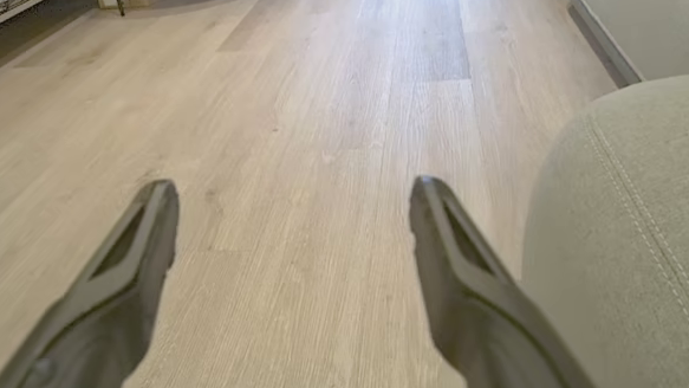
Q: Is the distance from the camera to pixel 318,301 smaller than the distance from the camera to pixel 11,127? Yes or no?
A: yes
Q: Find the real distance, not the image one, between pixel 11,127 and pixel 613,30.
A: about 142.6cm
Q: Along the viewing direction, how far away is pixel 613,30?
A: about 113.9cm
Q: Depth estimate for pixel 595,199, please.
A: about 43.0cm
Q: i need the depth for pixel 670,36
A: about 87.3cm
